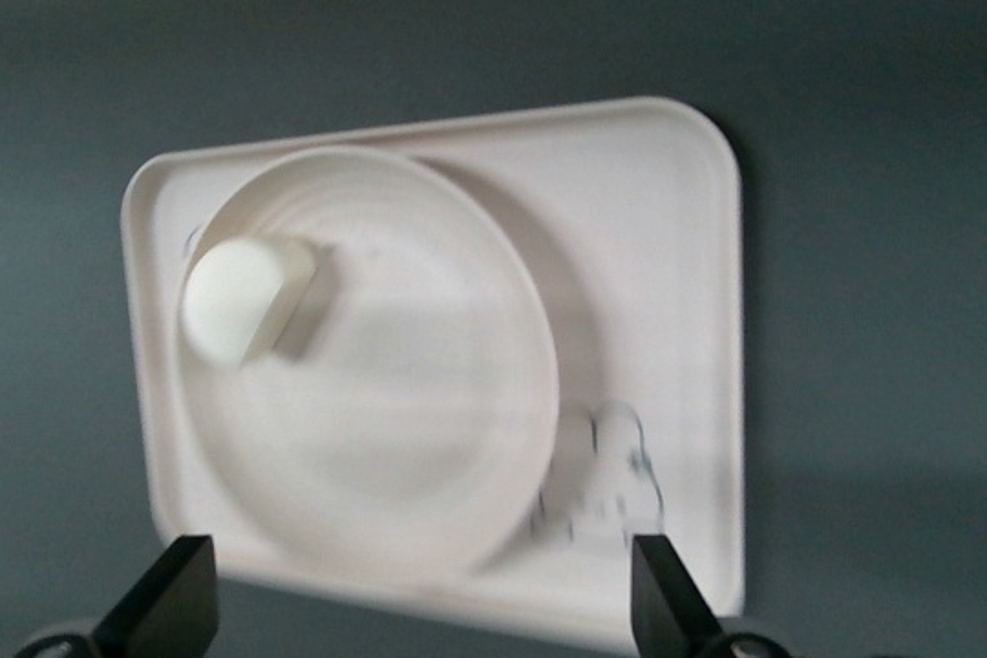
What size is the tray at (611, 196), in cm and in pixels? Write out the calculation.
True span ≈ 23.2 cm
Opposite edges: (422, 125), (471, 624)
Apparent span = sqrt((471 - 422)^2 + (624 - 125)^2) = 501 px
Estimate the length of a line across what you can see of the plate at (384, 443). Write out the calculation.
True span ≈ 21.0 cm
Opposite edges: (367, 148), (367, 580)
Apparent span = 580 - 148 = 432 px
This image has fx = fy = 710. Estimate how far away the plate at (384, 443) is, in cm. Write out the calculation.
Distance from the camera = focal length * true span / apparent span = 710 * 21.0 / 432 = 34.5 cm
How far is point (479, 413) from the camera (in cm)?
31.6
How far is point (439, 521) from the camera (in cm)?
33.2
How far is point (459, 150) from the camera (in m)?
0.304
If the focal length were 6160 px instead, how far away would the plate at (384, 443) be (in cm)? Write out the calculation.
Distance from the camera = focal length * true span / apparent span = 6160 * 21.0 / 432 = 299.4 cm
